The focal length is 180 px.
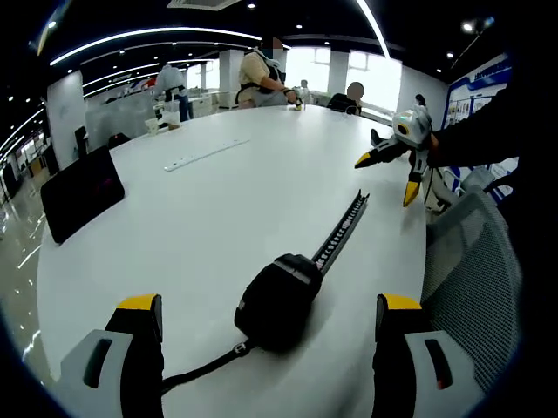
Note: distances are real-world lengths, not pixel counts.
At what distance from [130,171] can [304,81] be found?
5.430m

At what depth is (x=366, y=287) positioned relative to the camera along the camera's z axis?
21.0 cm

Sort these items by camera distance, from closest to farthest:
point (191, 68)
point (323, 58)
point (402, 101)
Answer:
point (402, 101)
point (323, 58)
point (191, 68)

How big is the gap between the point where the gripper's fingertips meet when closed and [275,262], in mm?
28

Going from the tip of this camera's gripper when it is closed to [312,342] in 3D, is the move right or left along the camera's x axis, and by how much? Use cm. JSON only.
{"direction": "right", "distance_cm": 3.7}

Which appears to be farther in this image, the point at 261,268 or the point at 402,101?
the point at 402,101

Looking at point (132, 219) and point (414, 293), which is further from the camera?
point (132, 219)

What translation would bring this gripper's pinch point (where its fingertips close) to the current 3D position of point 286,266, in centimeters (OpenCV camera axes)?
(0.5, -1.9, 1.5)

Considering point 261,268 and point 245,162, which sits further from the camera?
point 245,162

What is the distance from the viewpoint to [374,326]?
168mm

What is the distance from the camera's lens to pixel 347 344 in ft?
0.505

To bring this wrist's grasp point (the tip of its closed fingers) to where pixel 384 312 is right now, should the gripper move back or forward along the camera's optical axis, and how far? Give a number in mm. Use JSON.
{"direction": "back", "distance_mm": 32}

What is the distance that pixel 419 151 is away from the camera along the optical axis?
0.898 ft

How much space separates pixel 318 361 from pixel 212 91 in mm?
6941

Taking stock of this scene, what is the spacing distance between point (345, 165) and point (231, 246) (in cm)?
40.7

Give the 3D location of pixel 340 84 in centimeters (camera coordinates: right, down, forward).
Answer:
(183.6, -356.8, 403.4)

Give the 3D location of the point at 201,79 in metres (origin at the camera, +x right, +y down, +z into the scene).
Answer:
(-2.699, -4.905, 5.139)

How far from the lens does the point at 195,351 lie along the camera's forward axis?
0.137 meters

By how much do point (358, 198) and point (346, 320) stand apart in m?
0.243

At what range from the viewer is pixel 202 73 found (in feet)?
16.532

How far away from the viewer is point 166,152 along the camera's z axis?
518 millimetres

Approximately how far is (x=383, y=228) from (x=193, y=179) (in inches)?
16.15

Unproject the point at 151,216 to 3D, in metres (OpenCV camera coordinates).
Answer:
(-0.227, 0.008, 0.285)

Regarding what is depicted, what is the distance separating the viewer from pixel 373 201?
1.204ft

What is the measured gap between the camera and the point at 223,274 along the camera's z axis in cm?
21.7

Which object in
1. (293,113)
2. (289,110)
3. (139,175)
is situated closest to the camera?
(139,175)

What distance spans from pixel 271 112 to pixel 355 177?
91.2cm
